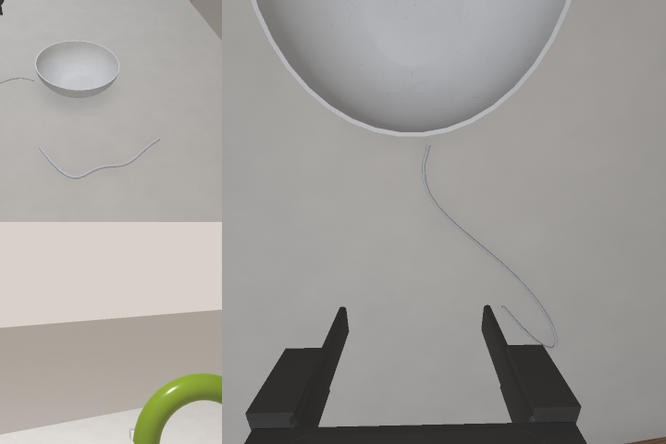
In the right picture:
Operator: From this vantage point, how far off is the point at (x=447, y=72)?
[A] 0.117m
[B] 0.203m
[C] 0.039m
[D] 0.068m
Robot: [B]
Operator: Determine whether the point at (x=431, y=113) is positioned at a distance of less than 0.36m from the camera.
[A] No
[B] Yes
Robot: [B]
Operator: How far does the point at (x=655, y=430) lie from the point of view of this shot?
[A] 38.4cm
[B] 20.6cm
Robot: [A]
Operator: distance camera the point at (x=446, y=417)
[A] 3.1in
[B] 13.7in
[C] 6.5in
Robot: [B]
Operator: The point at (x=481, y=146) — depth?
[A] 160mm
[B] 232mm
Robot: [B]
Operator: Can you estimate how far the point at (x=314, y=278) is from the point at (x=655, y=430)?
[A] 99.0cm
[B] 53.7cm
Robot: [B]
